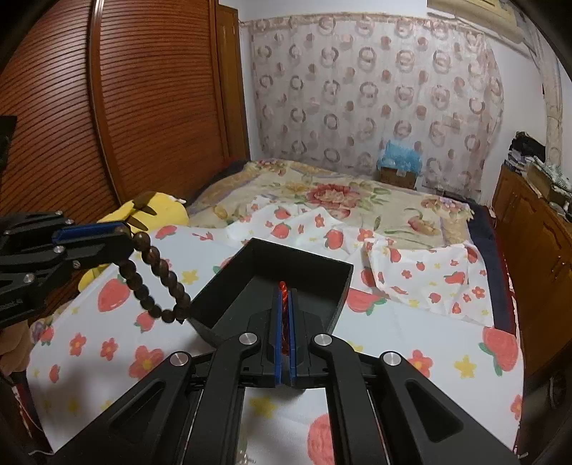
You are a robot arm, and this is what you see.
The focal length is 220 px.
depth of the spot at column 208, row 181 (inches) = 45
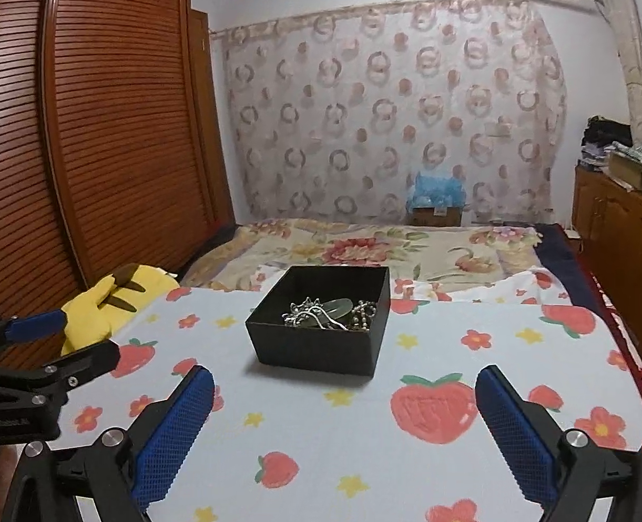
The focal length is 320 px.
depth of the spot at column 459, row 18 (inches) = 58
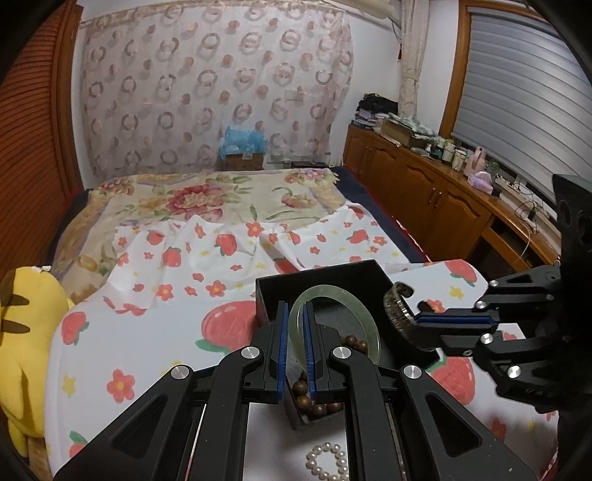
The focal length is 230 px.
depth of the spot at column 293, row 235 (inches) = 29
